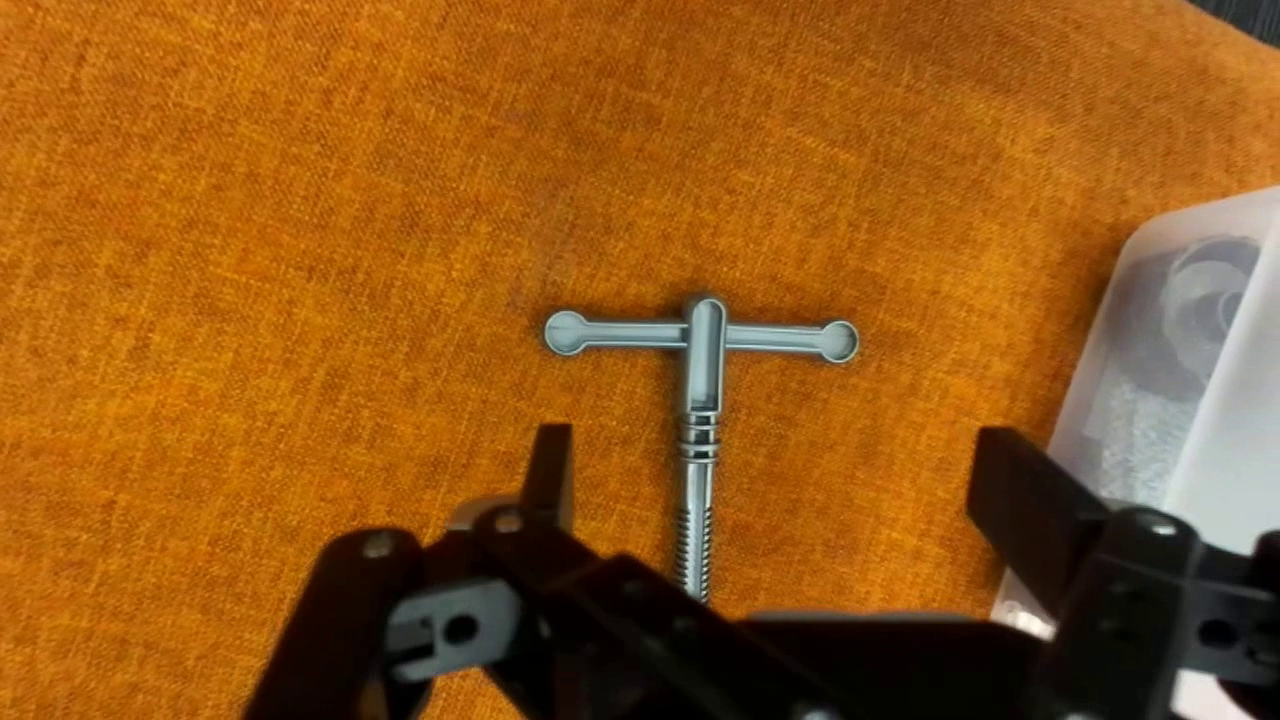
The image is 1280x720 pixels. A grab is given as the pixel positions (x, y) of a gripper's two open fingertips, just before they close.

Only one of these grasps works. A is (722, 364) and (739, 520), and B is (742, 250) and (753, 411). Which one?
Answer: B

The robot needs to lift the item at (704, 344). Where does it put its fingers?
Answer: [[535, 311], [731, 467]]

